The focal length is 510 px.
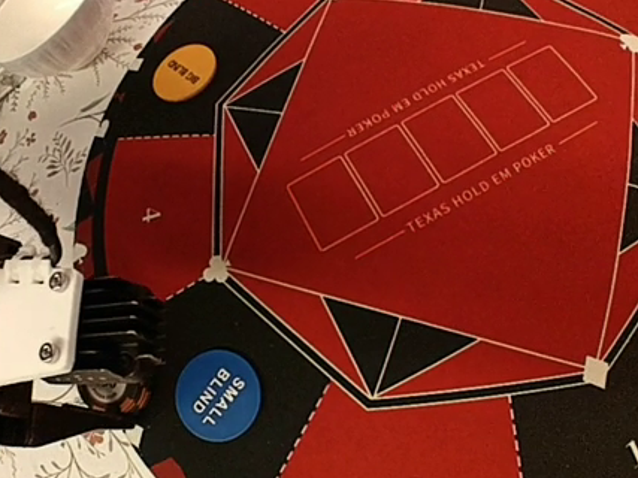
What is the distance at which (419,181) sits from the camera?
0.268 meters

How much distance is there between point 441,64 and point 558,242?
126 millimetres

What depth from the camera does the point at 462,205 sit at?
0.845 feet

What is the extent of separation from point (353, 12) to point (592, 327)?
0.795ft

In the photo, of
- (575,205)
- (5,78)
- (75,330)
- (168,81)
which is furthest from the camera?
(5,78)

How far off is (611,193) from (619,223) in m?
0.017

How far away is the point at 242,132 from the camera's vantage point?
0.308 metres

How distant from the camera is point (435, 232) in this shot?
10.08 inches

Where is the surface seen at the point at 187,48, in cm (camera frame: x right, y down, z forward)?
(-9.3, -13.9, 34.3)

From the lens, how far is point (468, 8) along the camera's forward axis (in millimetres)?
300

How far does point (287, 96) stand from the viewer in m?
0.309

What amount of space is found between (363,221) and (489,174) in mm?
72

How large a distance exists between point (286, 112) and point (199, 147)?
0.059 meters

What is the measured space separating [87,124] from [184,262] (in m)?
0.155

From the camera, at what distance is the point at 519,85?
10.74 inches

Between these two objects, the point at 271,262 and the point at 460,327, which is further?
the point at 271,262

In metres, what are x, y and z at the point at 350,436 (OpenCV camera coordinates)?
(0.016, 0.095, 0.232)

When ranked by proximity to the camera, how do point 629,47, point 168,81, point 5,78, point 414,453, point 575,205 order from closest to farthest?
point 414,453 → point 575,205 → point 629,47 → point 168,81 → point 5,78

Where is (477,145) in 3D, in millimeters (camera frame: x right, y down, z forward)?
(86, -51, 267)

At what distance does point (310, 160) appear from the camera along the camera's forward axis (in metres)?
0.289

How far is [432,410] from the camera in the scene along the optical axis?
0.227m

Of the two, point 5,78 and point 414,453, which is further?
point 5,78

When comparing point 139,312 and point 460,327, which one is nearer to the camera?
point 139,312
